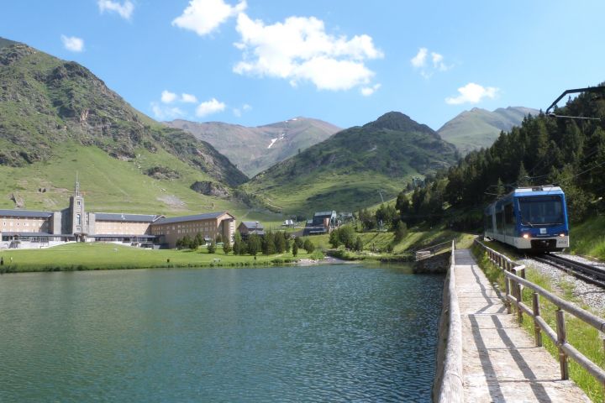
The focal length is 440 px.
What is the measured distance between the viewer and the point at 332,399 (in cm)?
2169

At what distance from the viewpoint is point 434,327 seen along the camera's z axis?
115 feet

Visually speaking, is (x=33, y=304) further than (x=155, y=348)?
Yes

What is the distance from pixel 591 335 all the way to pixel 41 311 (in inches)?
2102

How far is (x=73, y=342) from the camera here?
35.3 m

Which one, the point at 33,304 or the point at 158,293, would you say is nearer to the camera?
the point at 33,304

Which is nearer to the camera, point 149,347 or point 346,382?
point 346,382

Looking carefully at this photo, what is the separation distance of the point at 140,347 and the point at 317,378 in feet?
51.4

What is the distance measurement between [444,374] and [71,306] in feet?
180

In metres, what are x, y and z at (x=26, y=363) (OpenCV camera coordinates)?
(-18.63, 10.97, 29.92)

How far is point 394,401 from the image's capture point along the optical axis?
20641mm

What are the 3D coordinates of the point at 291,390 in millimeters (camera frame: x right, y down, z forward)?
(-552, 9962, 23312)

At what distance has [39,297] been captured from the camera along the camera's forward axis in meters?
62.1

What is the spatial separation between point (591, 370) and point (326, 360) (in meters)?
21.5

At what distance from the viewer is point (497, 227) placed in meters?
55.1

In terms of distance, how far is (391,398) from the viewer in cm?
2106

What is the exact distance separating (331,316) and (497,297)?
804 inches

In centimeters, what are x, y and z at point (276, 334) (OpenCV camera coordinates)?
(-211, 1095, 3647)

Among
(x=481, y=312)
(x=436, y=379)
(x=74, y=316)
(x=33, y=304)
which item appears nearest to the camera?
(x=436, y=379)

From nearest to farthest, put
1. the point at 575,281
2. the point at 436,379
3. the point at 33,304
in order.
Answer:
the point at 436,379
the point at 575,281
the point at 33,304

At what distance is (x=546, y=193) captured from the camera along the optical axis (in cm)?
3928

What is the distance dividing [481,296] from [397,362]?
20.7 ft

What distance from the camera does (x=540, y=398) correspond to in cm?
1011
